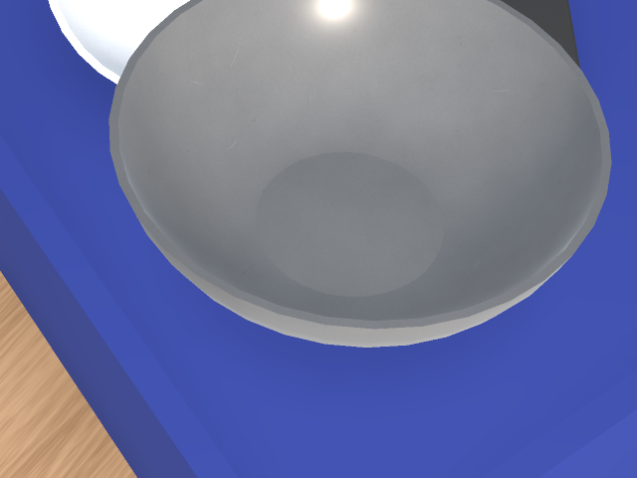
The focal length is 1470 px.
The bowl located at (359, 160) is at a depth of 53.6 centimeters.
By my estimate, the surface at (76, 419) is 51.0 centimeters from the camera.
The image puts the surface at (485, 313) at a depth of 43.8 centimeters.
The surface at (127, 42) sits 56.7 centimeters from the camera.
The front-to-back separation from the surface at (453, 319) back to the surface at (545, 292) is 10.2 centimeters.
From the bowl located at (359, 160) to the surface at (487, 334) it is 7.8 centimeters.
The surface at (284, 175) is at a depth of 52.9 centimeters.
In camera coordinates, the surface at (487, 334) has a depth of 52.6 centimeters.
